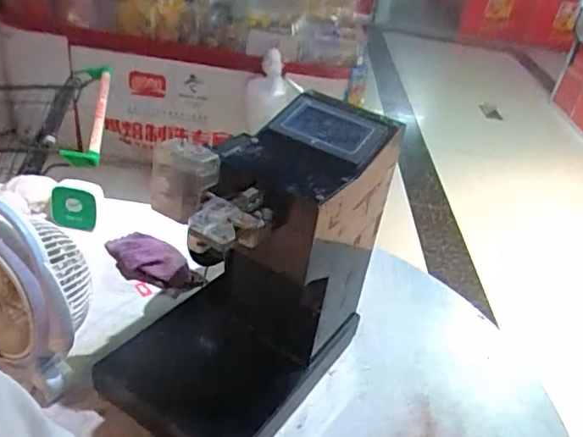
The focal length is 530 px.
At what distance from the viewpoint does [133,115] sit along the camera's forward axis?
2.759m

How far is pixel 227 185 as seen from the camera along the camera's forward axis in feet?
2.046

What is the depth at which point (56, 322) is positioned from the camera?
73.5 cm

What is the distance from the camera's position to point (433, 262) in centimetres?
240.6

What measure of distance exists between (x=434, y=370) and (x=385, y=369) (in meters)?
0.087

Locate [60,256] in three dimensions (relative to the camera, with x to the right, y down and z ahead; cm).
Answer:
(-31.9, 5.2, 74.9)

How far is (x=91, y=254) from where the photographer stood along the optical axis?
1.078 m

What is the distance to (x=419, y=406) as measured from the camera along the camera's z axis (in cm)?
83.7

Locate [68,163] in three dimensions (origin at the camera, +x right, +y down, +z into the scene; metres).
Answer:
(-0.532, -0.132, 1.289)

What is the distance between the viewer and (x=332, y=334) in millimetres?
819

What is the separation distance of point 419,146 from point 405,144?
0.332 ft

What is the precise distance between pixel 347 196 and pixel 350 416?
0.379 meters

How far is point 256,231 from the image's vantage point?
59.1 centimetres

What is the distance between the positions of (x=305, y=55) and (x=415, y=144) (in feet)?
2.215

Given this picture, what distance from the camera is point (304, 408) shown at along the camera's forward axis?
31.71 inches

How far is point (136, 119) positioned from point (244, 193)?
234.5 centimetres

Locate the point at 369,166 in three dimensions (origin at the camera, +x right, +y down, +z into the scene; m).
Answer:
(0.093, -0.063, 0.637)

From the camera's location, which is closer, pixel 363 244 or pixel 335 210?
pixel 335 210

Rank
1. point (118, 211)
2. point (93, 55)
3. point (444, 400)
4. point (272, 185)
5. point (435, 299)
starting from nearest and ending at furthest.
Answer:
point (272, 185) < point (444, 400) < point (435, 299) < point (118, 211) < point (93, 55)

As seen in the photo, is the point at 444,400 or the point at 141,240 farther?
the point at 141,240

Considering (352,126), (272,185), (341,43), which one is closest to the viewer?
(272,185)

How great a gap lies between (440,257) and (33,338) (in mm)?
1937
